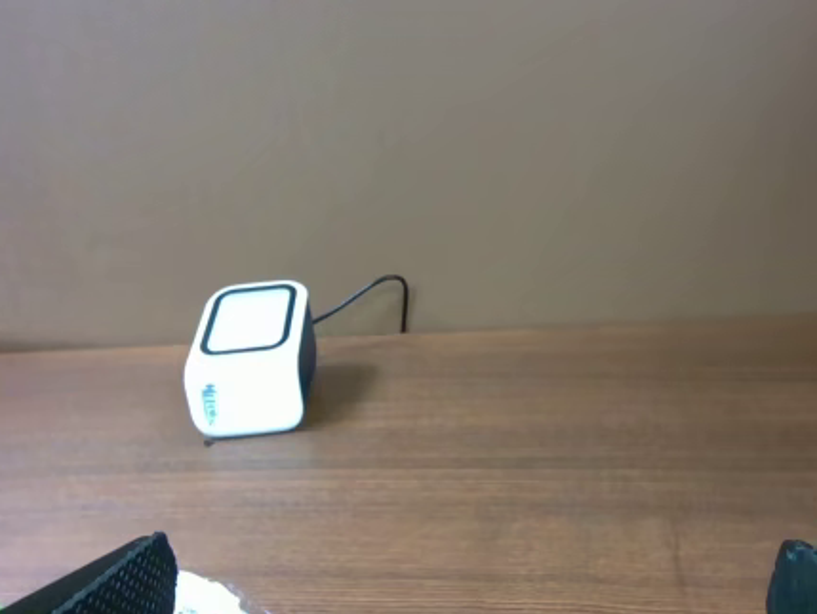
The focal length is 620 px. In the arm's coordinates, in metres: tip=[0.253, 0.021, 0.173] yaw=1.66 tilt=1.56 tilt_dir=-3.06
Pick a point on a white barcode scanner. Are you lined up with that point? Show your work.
White barcode scanner: pixel (252, 363)
Going straight down, the gripper lands: below the image
Error right in the image ≈ -0.180 m
Error up in the image ≈ 0.348 m
Image right, in the arm's axes = (cos(yaw), sin(yaw)) = (cos(1.66), sin(1.66)) = (-0.089, 0.996)
Image up, in the arm's axes = (-sin(yaw), cos(yaw)) = (-0.996, -0.089)
Move = error right · image right + error up · image up = -0.180 · (-0.089, 0.996) + 0.348 · (-0.996, -0.089) = (-0.331, -0.210) m
New position = tip + move = (0.253, 0.021) + (-0.331, -0.210) = (-0.078, -0.189) m
Distance to move = √((-0.331)² + (-0.210)²) = 0.392 m
Lined up (within 0.02 m)? 0.392 ≥ 0.02, so no
